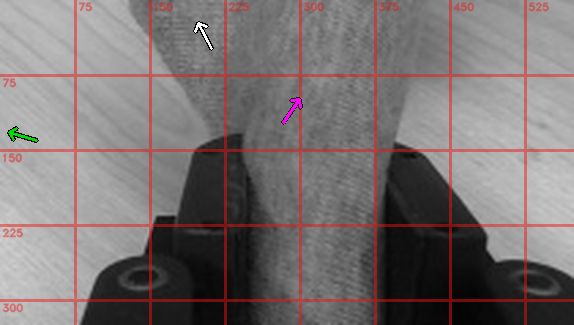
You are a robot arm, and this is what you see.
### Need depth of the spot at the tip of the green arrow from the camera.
0.154 m

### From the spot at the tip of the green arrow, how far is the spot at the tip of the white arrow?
0.089 m

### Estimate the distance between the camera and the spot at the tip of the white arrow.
0.090 m

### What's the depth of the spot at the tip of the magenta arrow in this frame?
0.081 m

